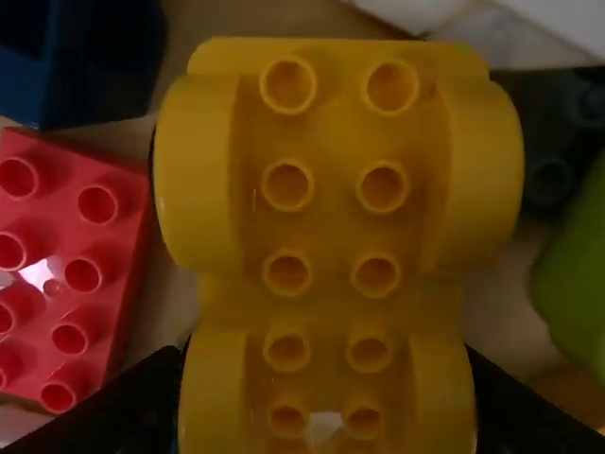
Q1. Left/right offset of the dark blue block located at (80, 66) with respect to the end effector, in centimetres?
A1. left by 3.7 centimetres

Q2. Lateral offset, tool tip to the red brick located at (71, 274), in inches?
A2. left by 2.1 inches

